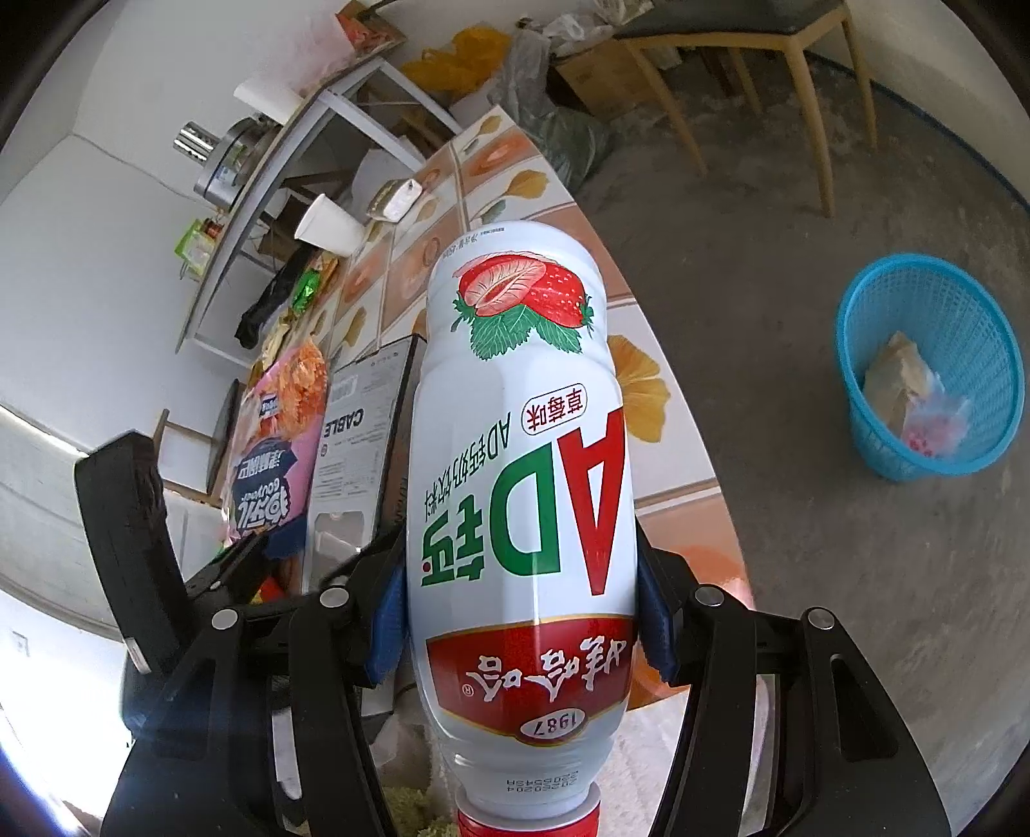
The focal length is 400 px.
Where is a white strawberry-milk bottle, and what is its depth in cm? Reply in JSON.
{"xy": [520, 492], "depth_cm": 8.2}
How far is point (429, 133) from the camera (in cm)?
121.2
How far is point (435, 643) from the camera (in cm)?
7.9
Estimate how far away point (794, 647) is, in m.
0.059
